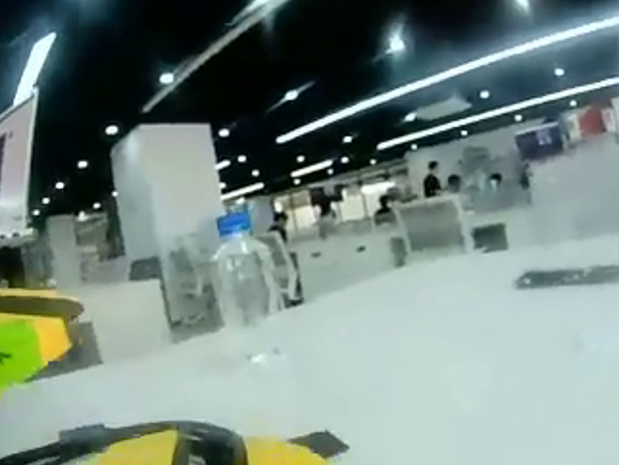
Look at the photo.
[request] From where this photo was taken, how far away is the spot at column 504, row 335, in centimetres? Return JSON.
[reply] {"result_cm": 31.0}
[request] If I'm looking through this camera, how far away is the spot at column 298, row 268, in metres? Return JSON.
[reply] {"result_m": 3.018}
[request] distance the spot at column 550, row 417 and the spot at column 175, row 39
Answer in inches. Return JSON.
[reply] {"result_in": 150.6}
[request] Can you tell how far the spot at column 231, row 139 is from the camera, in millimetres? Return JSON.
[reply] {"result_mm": 5387}
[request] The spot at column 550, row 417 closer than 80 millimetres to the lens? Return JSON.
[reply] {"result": false}
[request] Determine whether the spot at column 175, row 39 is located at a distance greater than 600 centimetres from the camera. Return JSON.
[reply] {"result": false}
